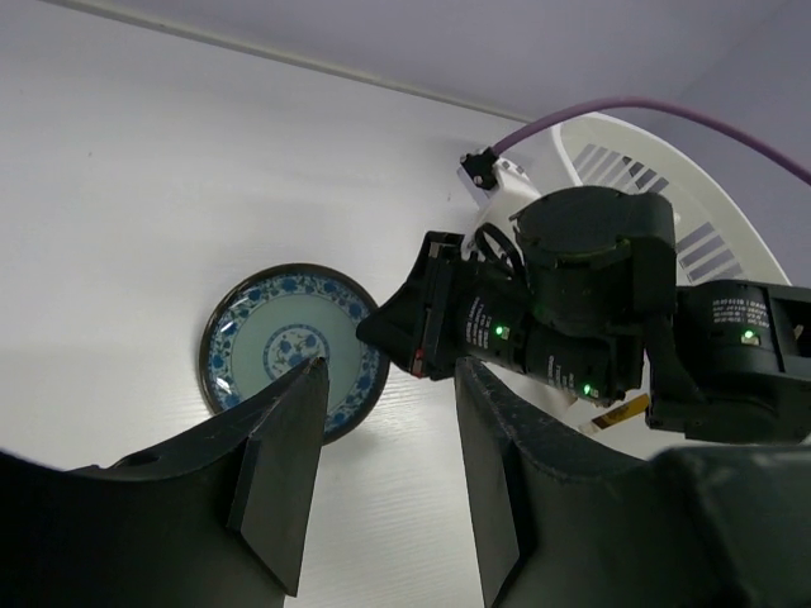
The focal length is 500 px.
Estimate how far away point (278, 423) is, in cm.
9.4
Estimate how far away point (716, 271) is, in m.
0.653
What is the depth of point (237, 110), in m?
0.542
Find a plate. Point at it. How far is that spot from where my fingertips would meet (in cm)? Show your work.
Where the fingertips would meet: at (389, 365), depth ≈ 14.9 cm
Plate: at (292, 313), depth ≈ 42.2 cm
Forward = object depth − fingertip depth = 42.2 − 14.9 = 27.3 cm
Right of the fingertips ≈ -9.4 cm
Down from the fingertips ≈ -1.4 cm
Straight-line distance = √(forward² + right² + down²) = √(27.3² + (-9.4)² + (-1.4)²) = 28.9 cm
